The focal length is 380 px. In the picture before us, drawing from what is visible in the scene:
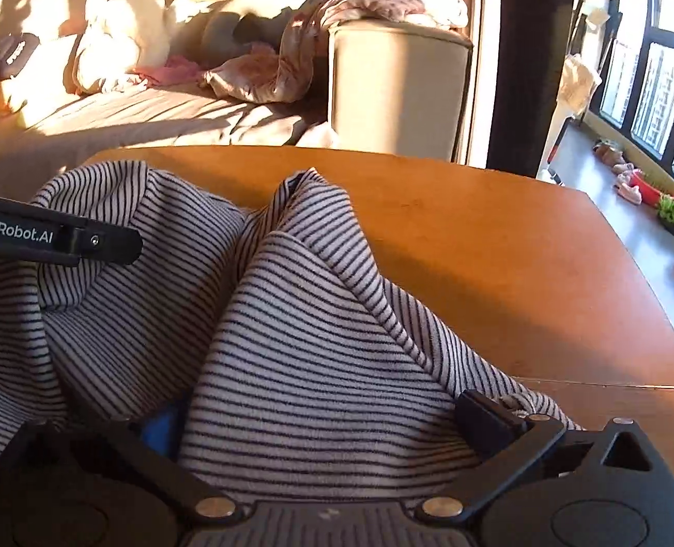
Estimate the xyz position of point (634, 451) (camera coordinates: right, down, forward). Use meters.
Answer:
(0.068, 0.039, 0.061)

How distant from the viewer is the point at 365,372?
149 millimetres

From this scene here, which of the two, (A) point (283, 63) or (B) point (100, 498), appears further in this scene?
(A) point (283, 63)

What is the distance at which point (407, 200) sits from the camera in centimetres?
32.6

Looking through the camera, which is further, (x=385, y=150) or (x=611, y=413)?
(x=385, y=150)

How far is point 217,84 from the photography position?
77.7 centimetres

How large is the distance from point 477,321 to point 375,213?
0.405 ft

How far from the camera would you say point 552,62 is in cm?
88.7

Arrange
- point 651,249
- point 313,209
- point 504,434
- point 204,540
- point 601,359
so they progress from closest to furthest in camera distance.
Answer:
point 204,540 < point 504,434 < point 313,209 < point 601,359 < point 651,249

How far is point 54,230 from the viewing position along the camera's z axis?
12.8cm

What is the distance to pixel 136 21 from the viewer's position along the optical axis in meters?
1.007

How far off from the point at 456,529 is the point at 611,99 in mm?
4181

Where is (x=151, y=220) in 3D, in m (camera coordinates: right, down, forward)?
(-0.099, -0.030, 0.189)

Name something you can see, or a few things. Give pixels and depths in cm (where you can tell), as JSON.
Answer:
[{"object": "wooden table", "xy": [505, 243], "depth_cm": 29.5}, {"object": "striped garment", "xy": [273, 325]}]

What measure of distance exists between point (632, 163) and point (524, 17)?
2.441 meters

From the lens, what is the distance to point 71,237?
135 millimetres

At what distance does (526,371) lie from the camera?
0.196 metres

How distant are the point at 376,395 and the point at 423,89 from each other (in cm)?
58.9
